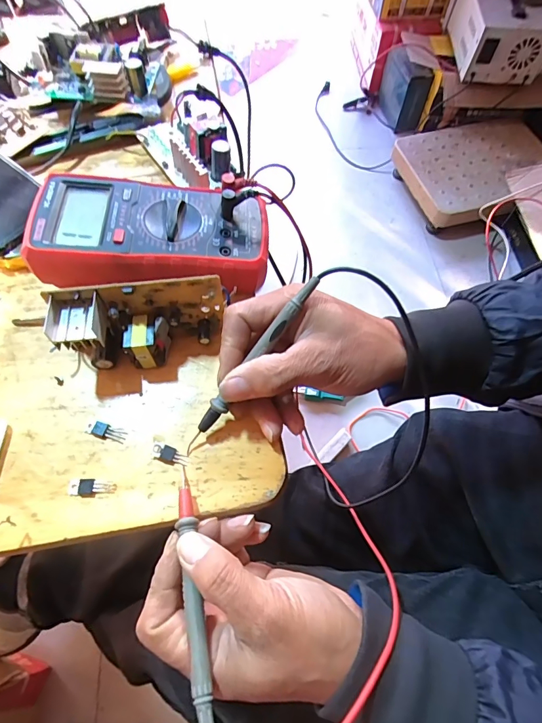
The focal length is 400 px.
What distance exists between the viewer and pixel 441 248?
109.3 cm

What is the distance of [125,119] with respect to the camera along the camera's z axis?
16.15 inches

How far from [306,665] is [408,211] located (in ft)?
3.831

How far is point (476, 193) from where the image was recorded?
3.397 feet

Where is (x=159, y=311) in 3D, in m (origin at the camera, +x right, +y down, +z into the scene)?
(-0.081, -0.036, 0.290)

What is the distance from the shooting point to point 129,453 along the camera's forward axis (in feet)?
0.914

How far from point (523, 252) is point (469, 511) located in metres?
0.899

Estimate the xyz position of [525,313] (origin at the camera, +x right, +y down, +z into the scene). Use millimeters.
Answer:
(176, -33, 277)

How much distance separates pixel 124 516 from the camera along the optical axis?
0.261 m

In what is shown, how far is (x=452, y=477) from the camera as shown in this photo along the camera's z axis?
1.371 feet

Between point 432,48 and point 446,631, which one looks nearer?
point 446,631

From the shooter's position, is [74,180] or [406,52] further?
[406,52]

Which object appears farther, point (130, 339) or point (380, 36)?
point (380, 36)

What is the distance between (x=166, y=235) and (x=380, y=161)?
1148 millimetres

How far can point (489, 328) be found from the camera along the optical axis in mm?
284

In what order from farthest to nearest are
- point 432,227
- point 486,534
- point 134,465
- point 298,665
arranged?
point 432,227, point 486,534, point 134,465, point 298,665

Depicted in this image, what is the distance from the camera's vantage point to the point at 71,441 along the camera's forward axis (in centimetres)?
28.1

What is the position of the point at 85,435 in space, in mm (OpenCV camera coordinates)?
(-132, 53, 283)

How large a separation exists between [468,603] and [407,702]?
0.479 ft

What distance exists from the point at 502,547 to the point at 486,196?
3.141 feet

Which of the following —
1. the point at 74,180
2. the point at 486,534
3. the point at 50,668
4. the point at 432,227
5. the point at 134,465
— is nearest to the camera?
the point at 134,465

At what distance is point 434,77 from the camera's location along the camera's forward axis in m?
1.152

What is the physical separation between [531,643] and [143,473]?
31.1cm
